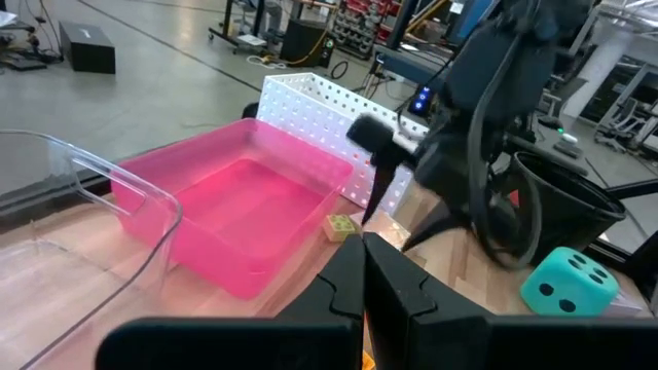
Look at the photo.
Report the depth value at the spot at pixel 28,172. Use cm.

30.9 centimetres

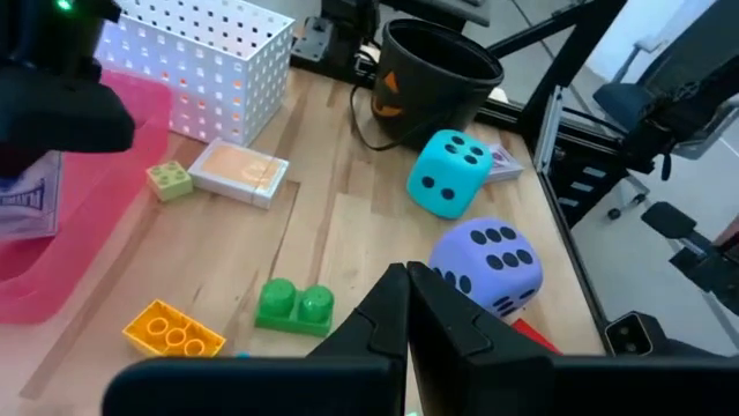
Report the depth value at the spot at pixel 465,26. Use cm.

102.6 centimetres

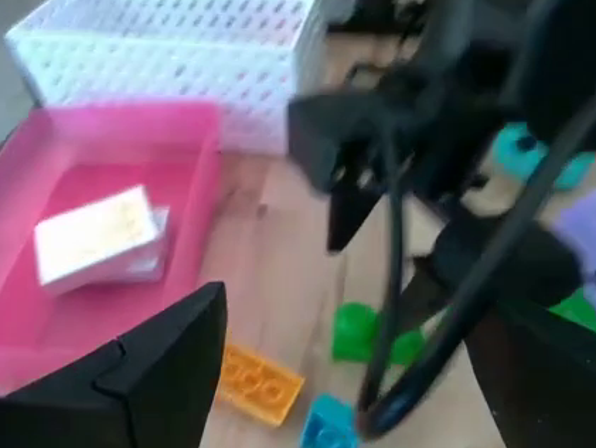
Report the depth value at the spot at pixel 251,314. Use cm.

35.9 centimetres

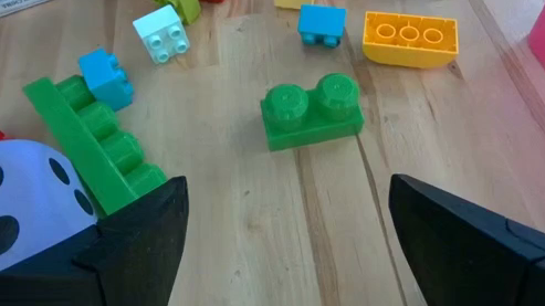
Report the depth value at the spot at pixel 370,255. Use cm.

21.2 centimetres

